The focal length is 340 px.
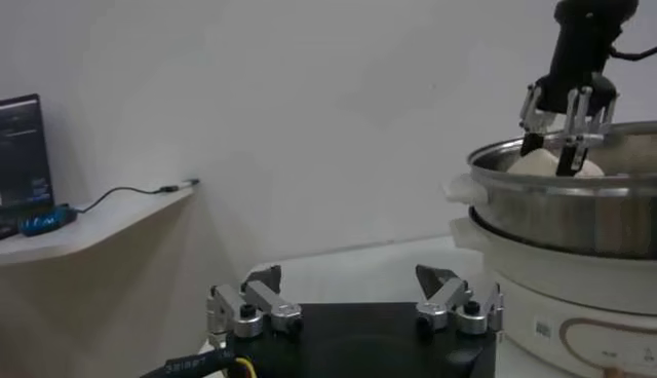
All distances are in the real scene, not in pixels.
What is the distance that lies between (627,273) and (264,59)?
0.649 m

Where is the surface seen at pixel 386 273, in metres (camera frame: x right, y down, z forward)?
(0.102, 0.152, 0.631)

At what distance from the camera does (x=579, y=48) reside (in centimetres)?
35.0

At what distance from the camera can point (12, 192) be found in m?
0.700

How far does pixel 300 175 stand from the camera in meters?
0.732

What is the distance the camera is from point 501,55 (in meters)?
0.657

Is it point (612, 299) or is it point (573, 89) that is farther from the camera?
point (573, 89)

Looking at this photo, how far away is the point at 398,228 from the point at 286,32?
47.1cm

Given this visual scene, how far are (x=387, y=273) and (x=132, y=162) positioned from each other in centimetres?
59.7

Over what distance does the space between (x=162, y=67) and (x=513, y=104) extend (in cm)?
72.2

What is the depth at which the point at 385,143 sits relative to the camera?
709mm

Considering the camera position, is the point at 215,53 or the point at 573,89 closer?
the point at 573,89

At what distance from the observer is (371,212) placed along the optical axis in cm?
74.6

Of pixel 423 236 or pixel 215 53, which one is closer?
pixel 215 53

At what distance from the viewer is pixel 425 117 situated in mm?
692

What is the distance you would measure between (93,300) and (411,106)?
0.886m

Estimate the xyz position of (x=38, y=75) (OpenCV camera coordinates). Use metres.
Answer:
(-0.620, -0.246, 0.706)

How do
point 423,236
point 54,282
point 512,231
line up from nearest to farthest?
point 512,231, point 423,236, point 54,282

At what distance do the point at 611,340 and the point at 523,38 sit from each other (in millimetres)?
564

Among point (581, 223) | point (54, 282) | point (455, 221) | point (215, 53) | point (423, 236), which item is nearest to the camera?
point (581, 223)

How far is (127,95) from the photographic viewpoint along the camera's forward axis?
27.88 inches

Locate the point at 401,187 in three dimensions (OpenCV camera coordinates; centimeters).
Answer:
(15.1, -1.0, 73.0)

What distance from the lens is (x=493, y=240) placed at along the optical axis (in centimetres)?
37.8
